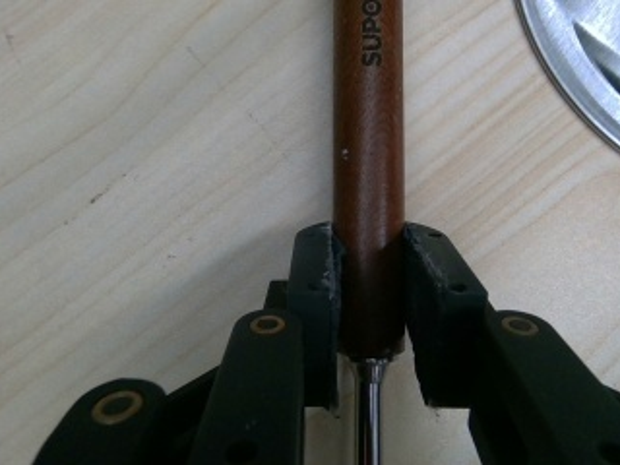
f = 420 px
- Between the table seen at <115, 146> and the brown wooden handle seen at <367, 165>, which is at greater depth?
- The table lies farther out.
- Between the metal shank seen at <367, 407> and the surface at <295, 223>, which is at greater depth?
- The surface at <295, 223> lies farther out.
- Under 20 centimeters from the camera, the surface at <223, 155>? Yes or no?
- yes
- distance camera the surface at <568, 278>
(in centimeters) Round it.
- The camera is 11 centimeters from the surface at <568, 278>.
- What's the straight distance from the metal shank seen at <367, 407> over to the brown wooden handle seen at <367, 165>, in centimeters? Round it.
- Just about 5 centimeters.
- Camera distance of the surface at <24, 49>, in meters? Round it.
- About 0.12 meters.
